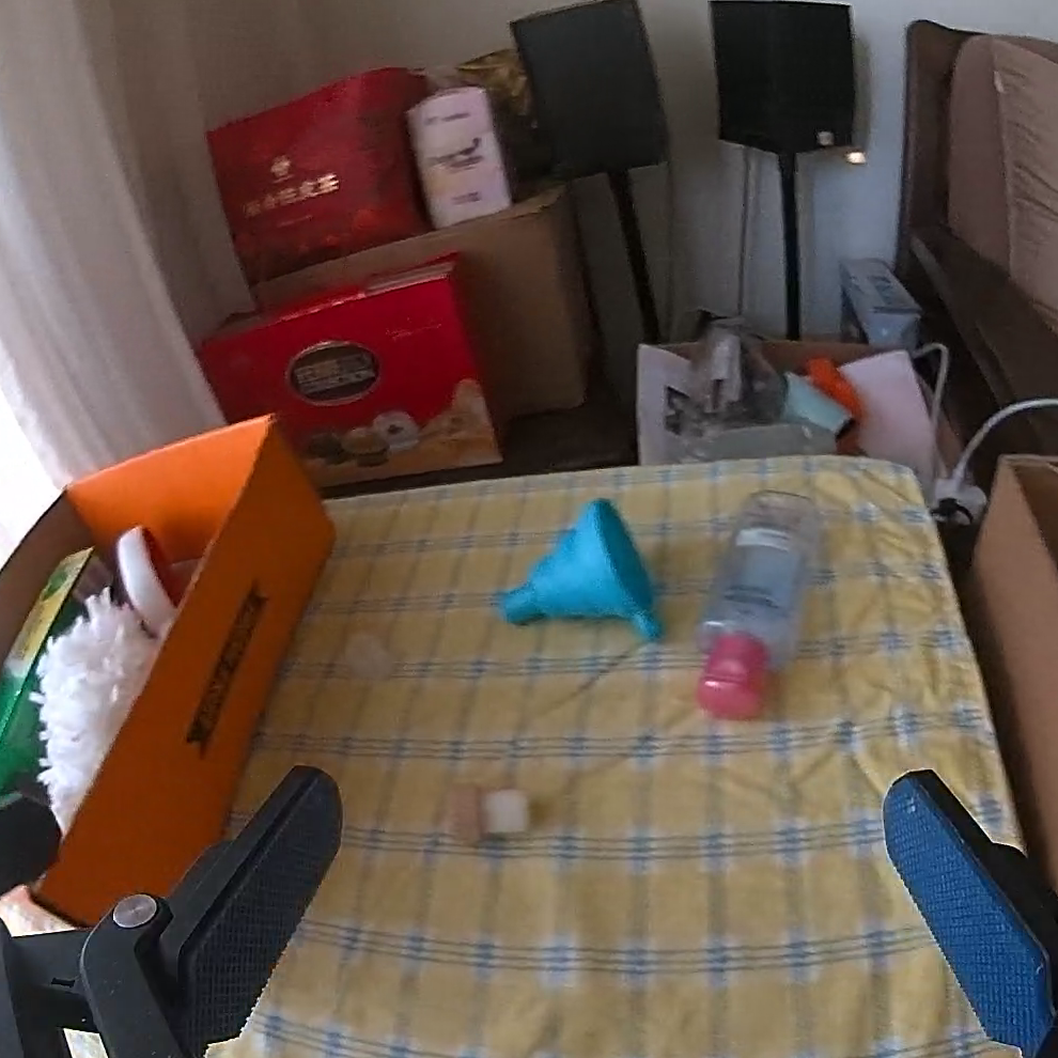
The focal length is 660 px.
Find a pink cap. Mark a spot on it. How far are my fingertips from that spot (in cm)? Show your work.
Where the fingertips would meet: pixel (616, 760), depth ≈ 12.9 cm
Pink cap: pixel (733, 679), depth ≈ 26.7 cm
Forward = object depth - fingertip depth = 26.7 - 12.9 = 13.8 cm
Right of the fingertips ≈ 5.0 cm
Down from the fingertips ≈ 0.5 cm
Distance = sqrt(forward^2 + right^2 + down^2) = sqrt(13.8^2 + 5.0^2 + 0.5^2) = 14.7 cm
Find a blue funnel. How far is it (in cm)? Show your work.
Position in the image: (590, 577)
Edge pixels: (581, 617), (595, 500)
Size in pixels = sqrt((595 - 581)^2 + (617 - 500)^2) = 118 px
Actual size ≈ 5.5 cm
Distance from the camera = focal length * actual size / size in pixels = 660 * 5.5 / 118 = 30.8 cm
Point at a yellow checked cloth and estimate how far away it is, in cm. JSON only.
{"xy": [680, 1016], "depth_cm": 19.6}
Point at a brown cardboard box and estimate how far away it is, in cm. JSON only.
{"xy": [525, 301], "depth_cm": 71.6}
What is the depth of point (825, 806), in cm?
24.6
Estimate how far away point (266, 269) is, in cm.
64.3
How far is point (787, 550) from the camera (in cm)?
30.7
